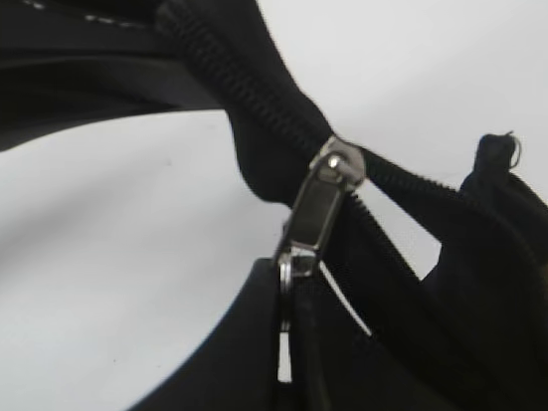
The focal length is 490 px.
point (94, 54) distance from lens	10 centimetres
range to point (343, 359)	8 centimetres
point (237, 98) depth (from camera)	9 centimetres
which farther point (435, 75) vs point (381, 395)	point (435, 75)
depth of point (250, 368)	7 centimetres
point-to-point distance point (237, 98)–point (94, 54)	3 centimetres
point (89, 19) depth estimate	9 centimetres
